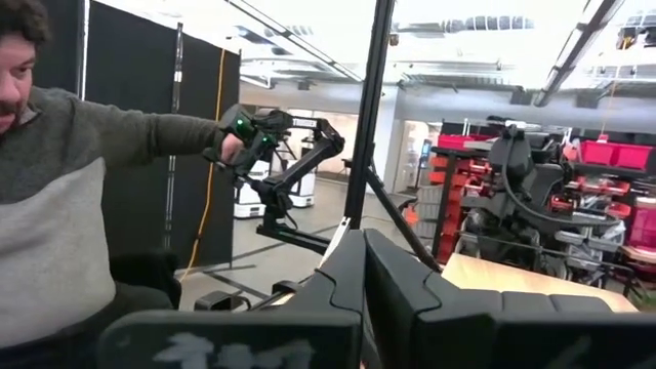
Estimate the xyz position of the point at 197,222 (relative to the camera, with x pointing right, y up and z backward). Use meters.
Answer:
(-0.922, -0.268, -2.290)

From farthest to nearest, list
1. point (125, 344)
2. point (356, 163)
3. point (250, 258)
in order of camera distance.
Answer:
point (250, 258), point (356, 163), point (125, 344)

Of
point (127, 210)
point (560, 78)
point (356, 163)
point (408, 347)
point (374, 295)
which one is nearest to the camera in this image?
point (408, 347)

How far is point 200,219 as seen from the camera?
230.8 cm

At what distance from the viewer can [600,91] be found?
377.1 cm

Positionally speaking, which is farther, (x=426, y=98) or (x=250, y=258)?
(x=426, y=98)

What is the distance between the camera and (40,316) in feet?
1.99

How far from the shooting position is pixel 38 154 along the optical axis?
57.5 cm

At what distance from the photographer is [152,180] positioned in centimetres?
202.8

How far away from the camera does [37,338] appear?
0.61m

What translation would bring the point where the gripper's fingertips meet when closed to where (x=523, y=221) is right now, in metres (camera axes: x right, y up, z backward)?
(0.315, -0.045, -0.446)

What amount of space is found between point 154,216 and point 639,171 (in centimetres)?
274.6

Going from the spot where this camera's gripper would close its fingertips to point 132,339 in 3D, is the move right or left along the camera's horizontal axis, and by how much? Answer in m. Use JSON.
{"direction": "left", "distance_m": 0.031}

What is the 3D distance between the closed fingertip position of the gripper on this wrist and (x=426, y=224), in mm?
2593

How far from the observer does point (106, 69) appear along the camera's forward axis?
5.761 ft

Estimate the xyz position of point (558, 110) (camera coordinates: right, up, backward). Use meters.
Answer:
(2.746, 0.893, -3.948)

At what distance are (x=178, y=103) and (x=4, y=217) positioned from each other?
1.67 metres

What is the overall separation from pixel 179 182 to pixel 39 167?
1.64 metres

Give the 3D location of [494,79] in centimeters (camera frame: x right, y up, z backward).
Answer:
(215.9, 137.7, -431.8)

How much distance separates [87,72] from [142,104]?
30.1cm

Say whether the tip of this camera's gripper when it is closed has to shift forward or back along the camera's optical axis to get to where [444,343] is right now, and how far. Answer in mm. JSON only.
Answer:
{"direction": "back", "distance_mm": 61}

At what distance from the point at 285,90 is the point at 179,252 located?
3.42 meters

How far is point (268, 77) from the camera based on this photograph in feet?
16.29

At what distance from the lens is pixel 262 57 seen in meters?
4.91

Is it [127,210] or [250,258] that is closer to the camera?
[127,210]

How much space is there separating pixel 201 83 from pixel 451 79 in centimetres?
358.9

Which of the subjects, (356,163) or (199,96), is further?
(199,96)
